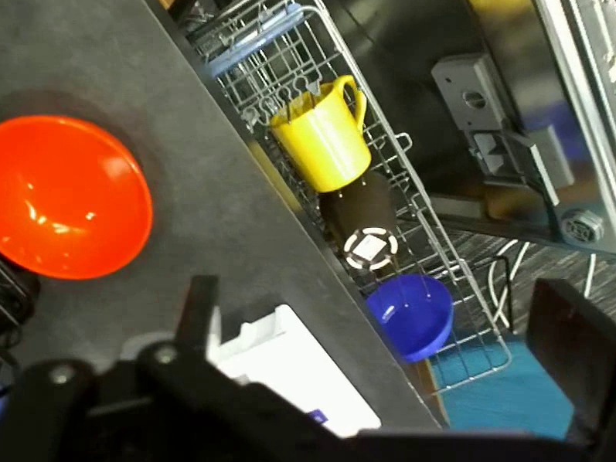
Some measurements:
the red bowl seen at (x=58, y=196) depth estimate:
0.45m
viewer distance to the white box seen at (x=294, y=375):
0.54m
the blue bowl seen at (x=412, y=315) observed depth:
0.81m
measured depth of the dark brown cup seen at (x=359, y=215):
0.67m
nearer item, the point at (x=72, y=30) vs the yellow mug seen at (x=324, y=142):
the point at (x=72, y=30)
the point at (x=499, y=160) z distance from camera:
0.81m
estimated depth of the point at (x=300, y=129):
0.61m
